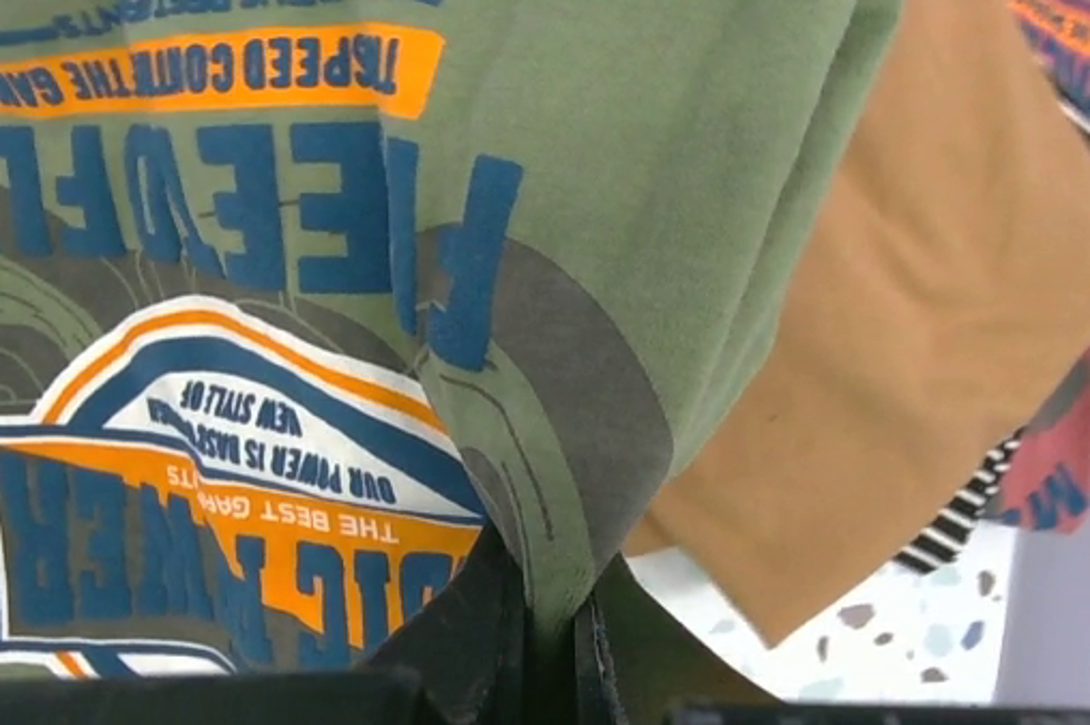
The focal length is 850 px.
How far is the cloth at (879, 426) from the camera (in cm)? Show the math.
True span ≈ 19.6 cm
Endpoints: (785, 634), (1041, 72)
Apparent span = √((1041 - 785)² + (634 - 72)²) = 618 px
Distance = focal length · true span / apparent span = 850 · 19.6 / 618 = 27.0 cm
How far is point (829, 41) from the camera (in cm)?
9.8
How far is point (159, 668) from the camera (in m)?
0.203
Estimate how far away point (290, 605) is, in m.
0.174
